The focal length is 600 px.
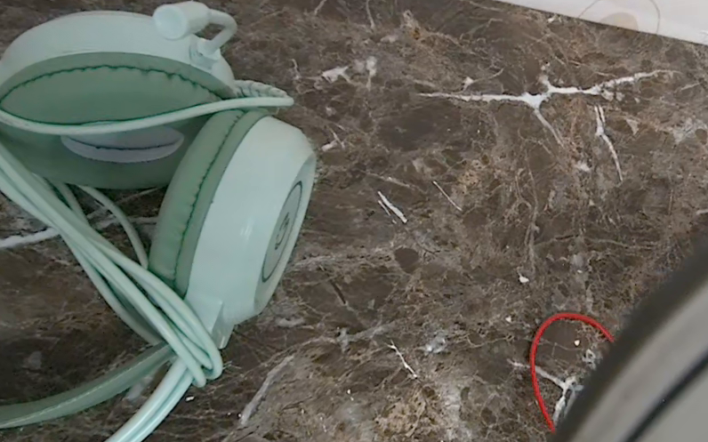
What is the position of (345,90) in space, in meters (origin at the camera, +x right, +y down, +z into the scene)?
(-0.002, -0.086, 0.435)

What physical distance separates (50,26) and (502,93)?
0.294 m

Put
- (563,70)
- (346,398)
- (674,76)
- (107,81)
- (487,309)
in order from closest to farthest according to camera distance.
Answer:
(107,81)
(346,398)
(487,309)
(563,70)
(674,76)

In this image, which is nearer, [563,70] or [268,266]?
[268,266]

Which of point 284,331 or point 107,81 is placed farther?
point 284,331

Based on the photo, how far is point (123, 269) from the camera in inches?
11.35

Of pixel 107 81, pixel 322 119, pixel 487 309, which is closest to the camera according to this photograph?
pixel 107 81

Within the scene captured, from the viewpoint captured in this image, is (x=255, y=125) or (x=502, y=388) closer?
(x=255, y=125)

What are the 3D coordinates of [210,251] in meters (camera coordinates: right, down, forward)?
(-0.057, 0.012, 0.286)

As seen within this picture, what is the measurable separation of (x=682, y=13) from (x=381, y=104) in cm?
33.8

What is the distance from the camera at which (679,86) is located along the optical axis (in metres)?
0.528

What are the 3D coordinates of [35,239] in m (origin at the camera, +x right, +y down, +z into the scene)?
(-0.153, 0.008, 0.361)

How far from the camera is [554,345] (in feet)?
1.302

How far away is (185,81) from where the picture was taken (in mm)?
306

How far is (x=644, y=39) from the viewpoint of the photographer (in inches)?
21.15

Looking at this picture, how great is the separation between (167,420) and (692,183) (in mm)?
435

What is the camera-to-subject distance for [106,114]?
29.9cm

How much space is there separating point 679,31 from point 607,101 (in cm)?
15.0

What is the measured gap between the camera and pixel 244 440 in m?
0.342

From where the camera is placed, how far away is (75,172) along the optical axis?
335 millimetres

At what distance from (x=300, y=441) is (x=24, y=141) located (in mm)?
186

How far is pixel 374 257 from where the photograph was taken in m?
0.394

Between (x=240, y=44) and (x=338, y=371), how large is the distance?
0.212m
